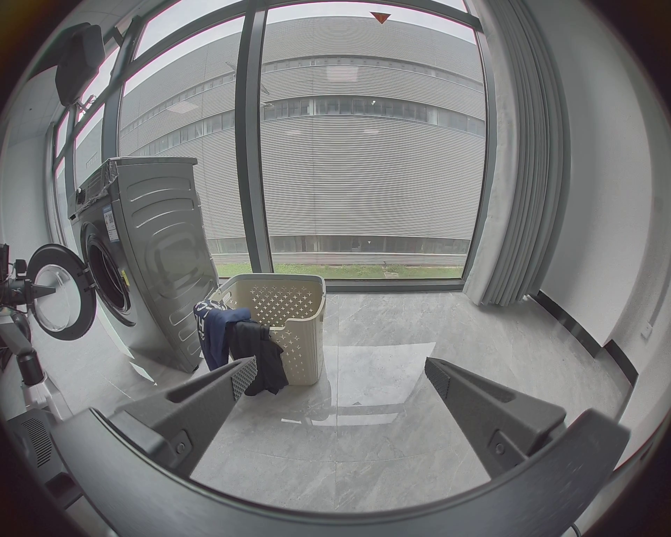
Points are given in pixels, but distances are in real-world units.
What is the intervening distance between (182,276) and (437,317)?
1275 millimetres

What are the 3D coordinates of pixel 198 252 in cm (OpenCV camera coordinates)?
(-59.2, -6.8, 66.9)

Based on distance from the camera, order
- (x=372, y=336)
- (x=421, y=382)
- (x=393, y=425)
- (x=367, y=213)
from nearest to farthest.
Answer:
(x=393, y=425)
(x=421, y=382)
(x=372, y=336)
(x=367, y=213)

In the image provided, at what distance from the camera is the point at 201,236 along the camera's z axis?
68.3cm

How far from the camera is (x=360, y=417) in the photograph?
0.50 m

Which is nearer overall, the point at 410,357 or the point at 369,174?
the point at 410,357

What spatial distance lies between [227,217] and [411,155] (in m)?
1.20

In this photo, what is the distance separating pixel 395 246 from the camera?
3.821ft

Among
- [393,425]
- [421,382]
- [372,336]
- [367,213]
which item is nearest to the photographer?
[393,425]

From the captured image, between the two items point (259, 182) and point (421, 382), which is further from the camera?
point (259, 182)

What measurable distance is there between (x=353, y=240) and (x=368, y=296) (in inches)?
14.70

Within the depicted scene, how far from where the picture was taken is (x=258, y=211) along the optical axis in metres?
0.98

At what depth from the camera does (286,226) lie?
1.11 m

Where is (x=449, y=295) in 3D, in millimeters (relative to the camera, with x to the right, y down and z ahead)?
(803, 197, 1145)

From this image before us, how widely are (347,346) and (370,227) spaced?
71.0 cm

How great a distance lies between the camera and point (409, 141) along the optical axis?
2.876 ft

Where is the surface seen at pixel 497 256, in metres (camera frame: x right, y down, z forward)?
(0.923, -0.068, 0.820)

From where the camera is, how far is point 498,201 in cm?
74.0

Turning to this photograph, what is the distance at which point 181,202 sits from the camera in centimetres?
54.6

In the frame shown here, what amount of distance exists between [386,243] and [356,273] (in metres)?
0.29

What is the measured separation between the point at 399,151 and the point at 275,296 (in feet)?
3.34

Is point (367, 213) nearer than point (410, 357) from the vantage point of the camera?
No

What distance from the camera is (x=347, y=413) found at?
51.5 cm
